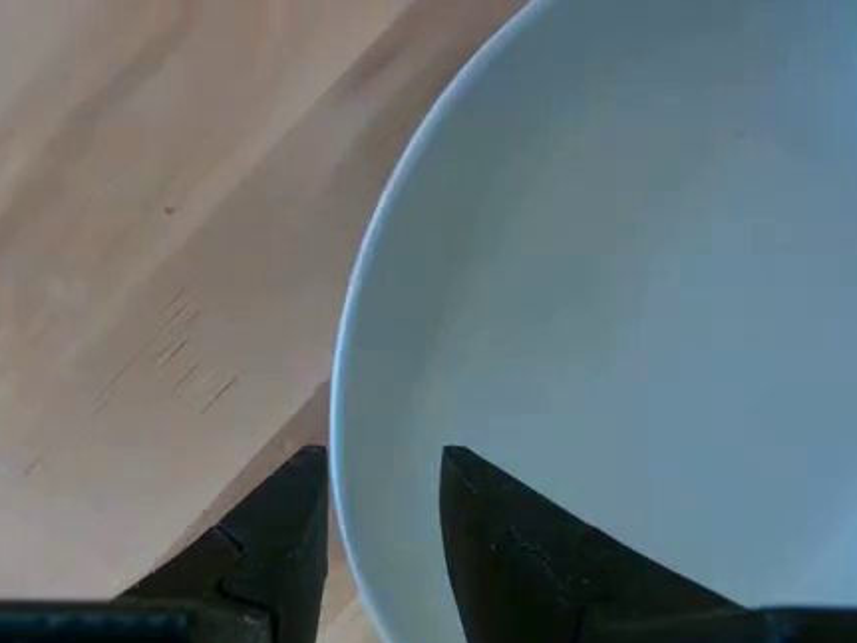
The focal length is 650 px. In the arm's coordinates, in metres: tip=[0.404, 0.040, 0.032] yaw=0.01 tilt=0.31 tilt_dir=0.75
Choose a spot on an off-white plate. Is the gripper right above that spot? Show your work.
Off-white plate: at (655, 315)
Spot straight below the gripper: (355, 439)
Offset right in the picture ~ 0.081 m
Offset up in the picture ~ 0.024 m
Picture right, in the arm's axes = (cos(yaw), sin(yaw)) = (cos(0.01), sin(0.01)) = (1.000, 0.010)
Picture up, in the arm's axes = (-sin(yaw), cos(yaw)) = (-0.010, 1.000)
Move = offset right * picture right + offset up * picture up = 0.081 * (1.000, 0.010) + 0.024 * (-0.010, 1.000) = (0.081, 0.025) m
Target = tip + move = (0.404, 0.040) + (0.081, 0.025) = (0.485, 0.065) m
Length of the move = sqrt(0.081**2 + 0.025**2) = 0.085 m
Lined up (within 0.02 m)? 0.085 >= 0.02, so no
